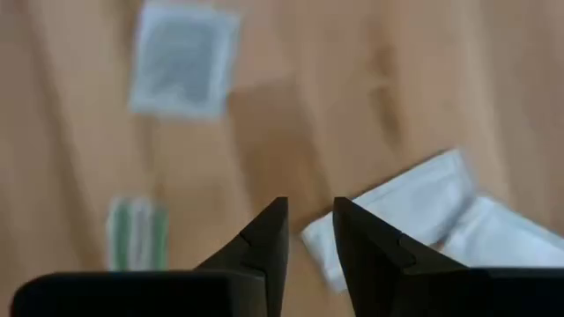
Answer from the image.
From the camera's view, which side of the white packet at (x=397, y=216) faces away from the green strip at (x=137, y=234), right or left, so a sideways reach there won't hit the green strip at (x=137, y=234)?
Right.
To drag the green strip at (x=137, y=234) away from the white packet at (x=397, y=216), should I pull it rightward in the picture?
No.
